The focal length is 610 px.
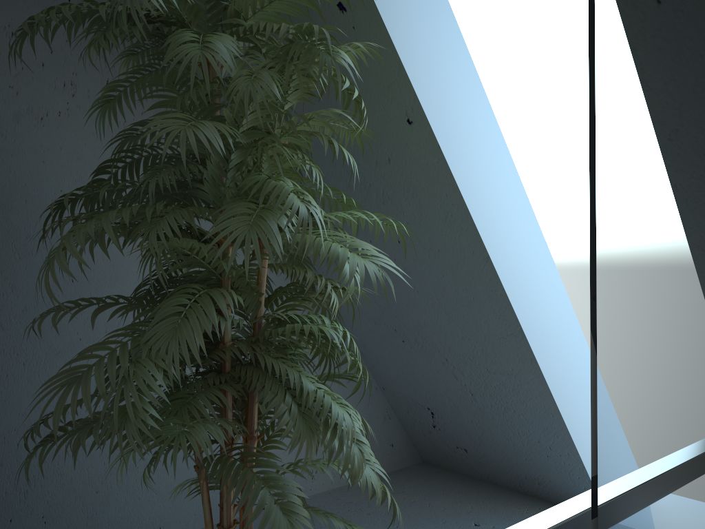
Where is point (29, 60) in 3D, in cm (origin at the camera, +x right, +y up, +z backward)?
(-118, 74, -223)

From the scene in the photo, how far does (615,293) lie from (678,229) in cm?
13

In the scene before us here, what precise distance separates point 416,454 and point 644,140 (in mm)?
3274

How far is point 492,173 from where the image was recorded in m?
2.19

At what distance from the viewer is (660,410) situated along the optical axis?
1.67ft

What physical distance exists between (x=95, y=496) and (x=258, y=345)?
1.33m

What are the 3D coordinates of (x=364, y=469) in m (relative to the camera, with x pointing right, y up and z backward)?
(0.03, -0.47, -1.40)

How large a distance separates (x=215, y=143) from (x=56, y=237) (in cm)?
141

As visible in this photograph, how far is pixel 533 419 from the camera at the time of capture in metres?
2.62

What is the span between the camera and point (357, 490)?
3112 mm

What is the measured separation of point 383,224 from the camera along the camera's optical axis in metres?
1.74

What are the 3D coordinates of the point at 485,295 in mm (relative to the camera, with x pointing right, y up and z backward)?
(507, -119, -2321)

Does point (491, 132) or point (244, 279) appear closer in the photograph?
point (244, 279)

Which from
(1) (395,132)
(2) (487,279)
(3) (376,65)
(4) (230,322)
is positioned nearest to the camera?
(4) (230,322)

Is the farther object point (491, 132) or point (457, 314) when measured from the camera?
point (457, 314)

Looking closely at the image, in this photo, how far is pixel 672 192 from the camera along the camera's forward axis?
1.74 feet

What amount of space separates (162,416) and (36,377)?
117 centimetres

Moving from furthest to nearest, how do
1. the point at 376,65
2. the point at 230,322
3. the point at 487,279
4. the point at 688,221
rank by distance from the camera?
1. the point at 487,279
2. the point at 376,65
3. the point at 230,322
4. the point at 688,221

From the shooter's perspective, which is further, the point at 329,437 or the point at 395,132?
the point at 395,132

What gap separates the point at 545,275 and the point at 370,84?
1025mm

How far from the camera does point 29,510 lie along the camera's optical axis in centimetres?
221

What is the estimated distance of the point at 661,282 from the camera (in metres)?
0.51

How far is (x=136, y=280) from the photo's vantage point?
2476 millimetres
